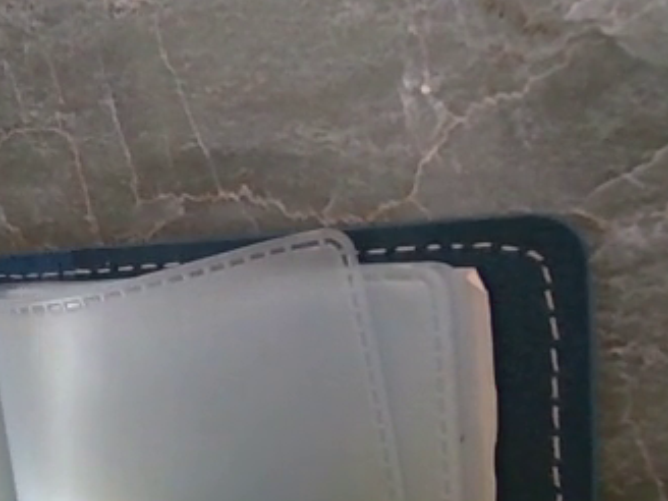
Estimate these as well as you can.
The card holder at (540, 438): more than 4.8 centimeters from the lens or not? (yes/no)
Yes.
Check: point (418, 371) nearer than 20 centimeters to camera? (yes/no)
Yes.
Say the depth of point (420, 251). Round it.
Around 9 centimeters.
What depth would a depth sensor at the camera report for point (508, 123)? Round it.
Around 8 centimeters.
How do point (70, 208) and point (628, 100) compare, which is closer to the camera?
Point (628, 100).
